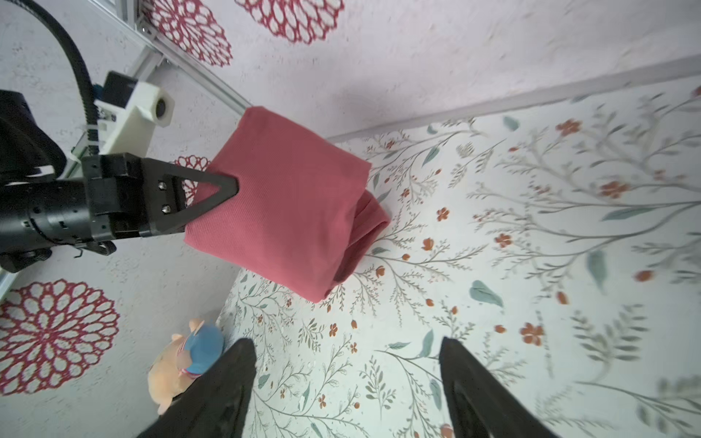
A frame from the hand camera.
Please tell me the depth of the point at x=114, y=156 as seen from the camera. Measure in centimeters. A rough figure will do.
20cm
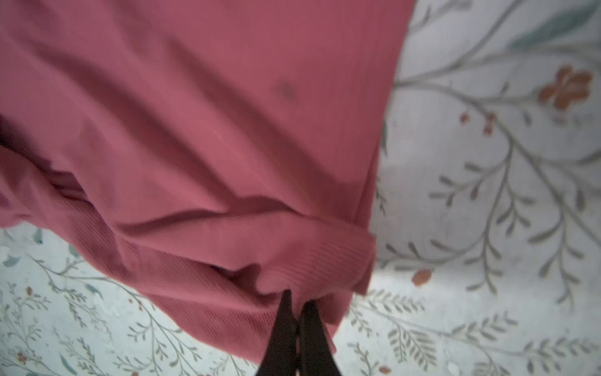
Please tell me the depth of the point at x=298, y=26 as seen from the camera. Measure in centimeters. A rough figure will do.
10cm
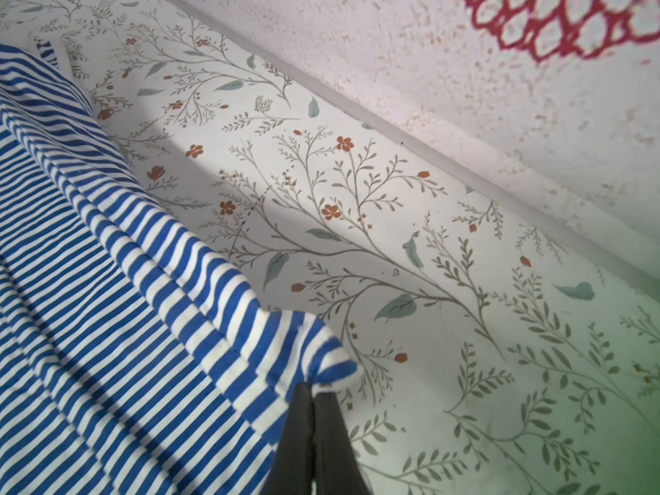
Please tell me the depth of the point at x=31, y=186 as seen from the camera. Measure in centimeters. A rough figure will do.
22cm
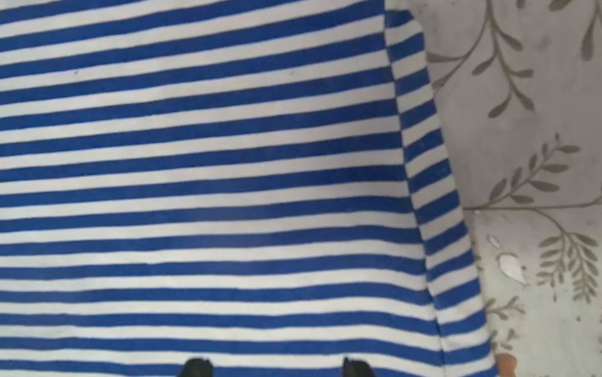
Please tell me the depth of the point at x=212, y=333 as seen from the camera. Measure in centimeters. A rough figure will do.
17cm
